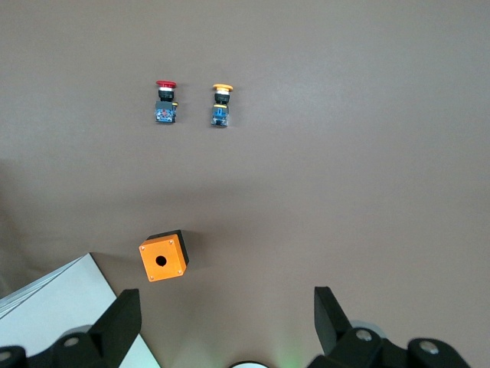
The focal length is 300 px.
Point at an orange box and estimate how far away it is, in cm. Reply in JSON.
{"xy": [164, 253], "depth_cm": 58.7}
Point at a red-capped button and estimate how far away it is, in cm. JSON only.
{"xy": [164, 83], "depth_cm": 56.3}
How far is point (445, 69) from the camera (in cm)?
58.0
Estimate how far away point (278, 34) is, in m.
0.572
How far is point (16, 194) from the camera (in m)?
0.629
